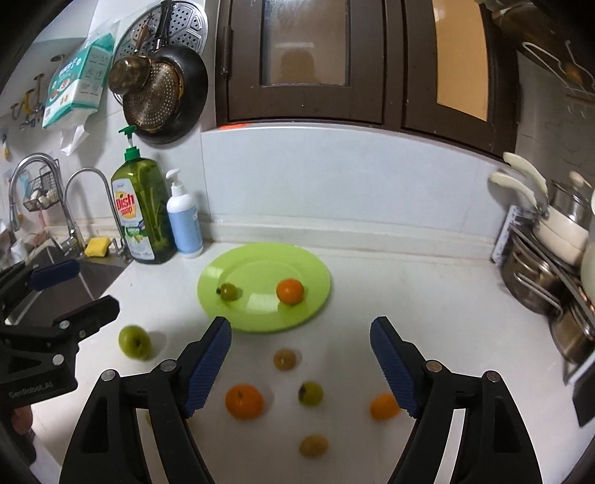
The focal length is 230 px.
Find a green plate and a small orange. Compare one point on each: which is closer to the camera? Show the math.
Green plate: at (255, 267), depth ~ 42.1 cm
Small orange: at (244, 402), depth ~ 19.0 cm
Compare the depths: 19.0 < 42.1
Closer: small orange
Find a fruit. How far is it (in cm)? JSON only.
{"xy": [133, 340], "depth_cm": 22.6}
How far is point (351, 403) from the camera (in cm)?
22.0
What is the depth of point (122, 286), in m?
0.365
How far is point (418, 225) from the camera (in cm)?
45.8
